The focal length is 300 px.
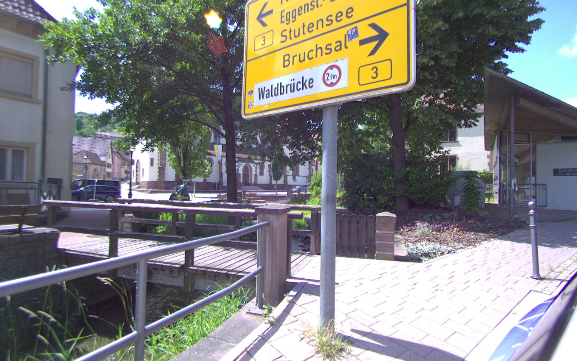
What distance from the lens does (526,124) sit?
13.5 m

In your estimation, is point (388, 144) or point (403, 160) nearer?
point (403, 160)

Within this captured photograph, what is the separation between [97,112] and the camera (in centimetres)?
847

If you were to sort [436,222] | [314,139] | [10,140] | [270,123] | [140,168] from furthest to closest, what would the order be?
[140,168] > [314,139] > [270,123] > [10,140] > [436,222]

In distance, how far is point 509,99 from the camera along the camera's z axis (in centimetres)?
1027

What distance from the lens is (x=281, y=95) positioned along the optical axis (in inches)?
113

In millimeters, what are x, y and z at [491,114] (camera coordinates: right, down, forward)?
(9504, -2746, 13689)

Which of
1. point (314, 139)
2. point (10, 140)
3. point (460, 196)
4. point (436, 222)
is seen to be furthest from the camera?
point (314, 139)

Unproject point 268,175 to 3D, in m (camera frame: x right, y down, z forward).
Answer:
(-3.51, -0.36, 66.39)

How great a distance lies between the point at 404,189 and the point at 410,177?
0.59 m

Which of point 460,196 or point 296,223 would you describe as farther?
point 296,223

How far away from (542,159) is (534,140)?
38.0 inches

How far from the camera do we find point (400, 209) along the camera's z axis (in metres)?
12.3

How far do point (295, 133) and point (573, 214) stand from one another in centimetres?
1085

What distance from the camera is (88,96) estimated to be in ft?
37.7

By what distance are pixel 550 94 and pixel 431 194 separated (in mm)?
4761

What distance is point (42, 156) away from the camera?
10468mm

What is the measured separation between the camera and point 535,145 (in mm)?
16478

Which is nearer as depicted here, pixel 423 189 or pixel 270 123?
pixel 423 189

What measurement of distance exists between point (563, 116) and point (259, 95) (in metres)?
13.4

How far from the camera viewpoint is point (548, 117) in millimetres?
11896

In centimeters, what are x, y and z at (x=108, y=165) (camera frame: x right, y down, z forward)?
(-4632, -288, 7849)

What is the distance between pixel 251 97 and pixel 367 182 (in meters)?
11.1
